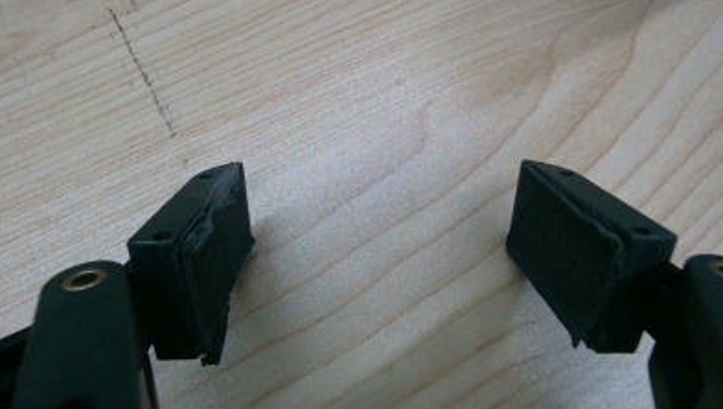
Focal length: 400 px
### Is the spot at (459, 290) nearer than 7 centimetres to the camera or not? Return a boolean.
false

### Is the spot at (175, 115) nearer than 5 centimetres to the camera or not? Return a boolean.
false

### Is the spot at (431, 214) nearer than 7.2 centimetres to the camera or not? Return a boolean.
false

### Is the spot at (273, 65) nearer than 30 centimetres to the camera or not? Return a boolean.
true

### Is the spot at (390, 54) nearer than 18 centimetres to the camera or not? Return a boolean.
true

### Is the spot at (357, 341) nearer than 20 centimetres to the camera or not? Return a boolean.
true

